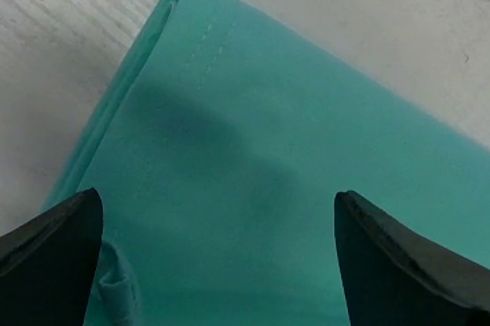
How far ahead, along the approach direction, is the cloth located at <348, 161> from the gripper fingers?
36 millimeters more.

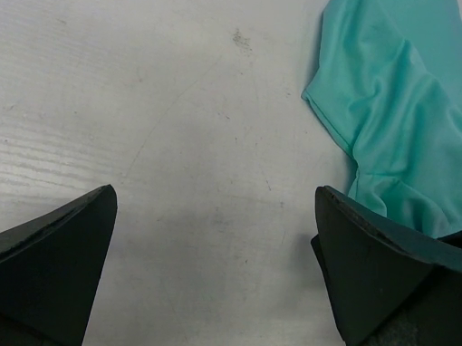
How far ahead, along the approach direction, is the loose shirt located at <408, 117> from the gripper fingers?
141 millimeters more.

